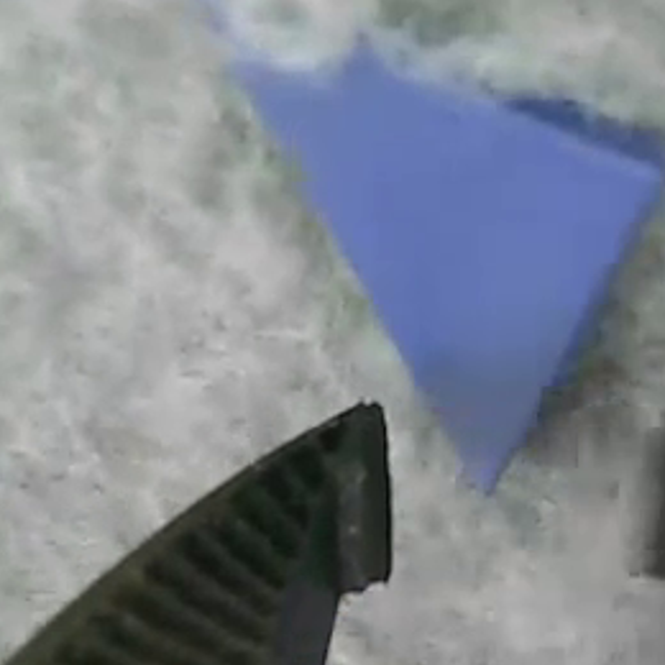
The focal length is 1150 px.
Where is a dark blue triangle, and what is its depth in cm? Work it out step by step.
Pixel: (482, 213)
Endpoints: (360, 277), (617, 125)
Size in the image = sqrt((617 - 360)^2 + (277 - 125)^2) = 299 px
Physical size ≈ 3.2 cm
Distance = focal length * physical size / size in the image = 1150 * 3.2 / 299 = 12.3 cm
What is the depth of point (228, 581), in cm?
9.9
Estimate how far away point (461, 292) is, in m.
0.12
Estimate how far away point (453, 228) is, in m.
0.12
